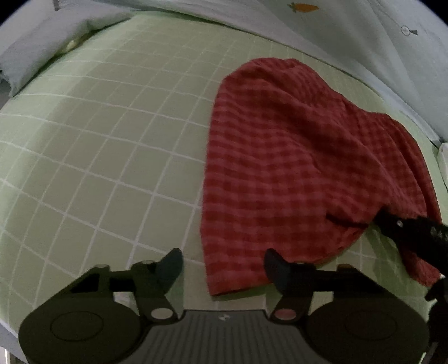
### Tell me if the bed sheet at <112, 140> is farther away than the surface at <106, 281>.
yes

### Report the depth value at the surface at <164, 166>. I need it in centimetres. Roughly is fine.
17 centimetres

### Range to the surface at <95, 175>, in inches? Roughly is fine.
6 inches

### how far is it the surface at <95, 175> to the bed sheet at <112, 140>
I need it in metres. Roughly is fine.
0.04 metres

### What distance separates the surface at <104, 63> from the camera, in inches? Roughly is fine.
9 inches

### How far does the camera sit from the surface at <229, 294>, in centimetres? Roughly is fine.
14 centimetres

